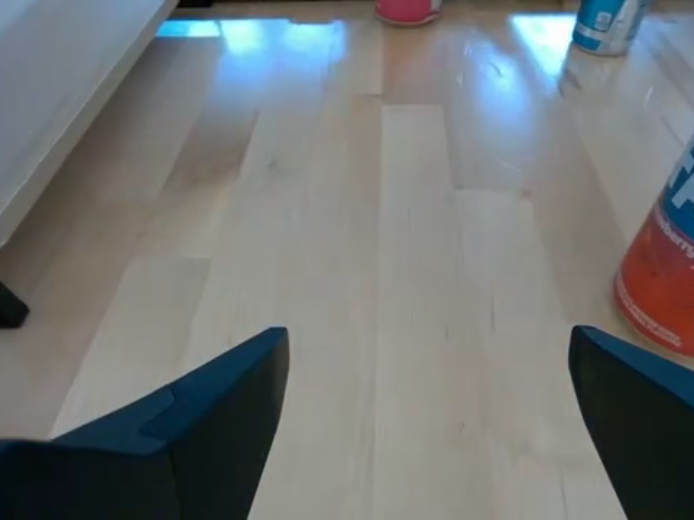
Operator: Does point x=538, y=369 lie farther from the camera than point x=250, y=117? Answer in JSON.
Robot: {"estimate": false}
Operator: Camera-wise, point x=600, y=302 or point x=417, y=496, which is closer? Answer in JSON.
Robot: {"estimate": "point x=417, y=496"}
Operator: Depth of point x=409, y=350 from the viewer? (in millimeters) Answer in JSON.
Robot: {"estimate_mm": 221}
